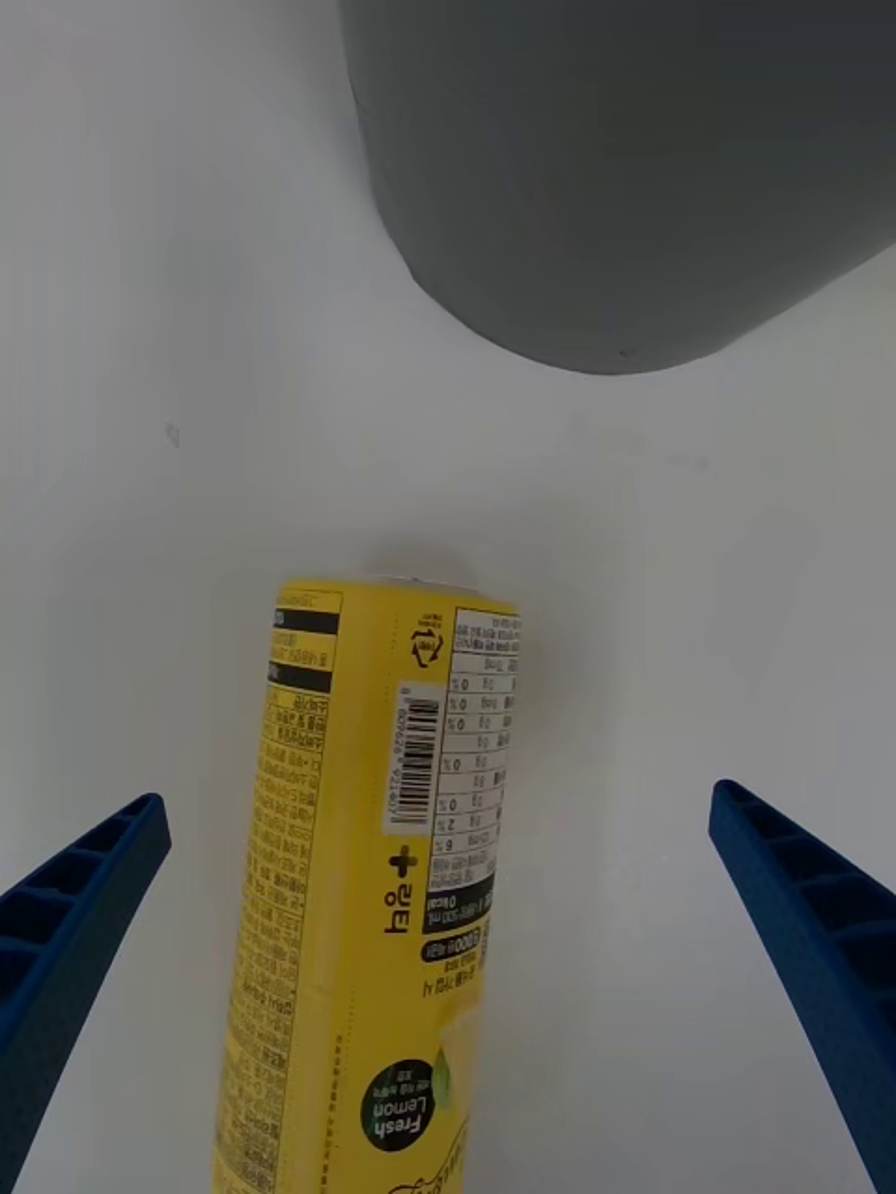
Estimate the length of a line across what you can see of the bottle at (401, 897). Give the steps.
Physical span ~ 6.0 cm
Opposite edges: (245, 880), (492, 907)
Span in pixels = sqrt((492 - 245)**2 + (907 - 880)**2) = 248 px
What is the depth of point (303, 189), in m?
0.23
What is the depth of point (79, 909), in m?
0.10
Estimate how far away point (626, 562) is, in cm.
23.3
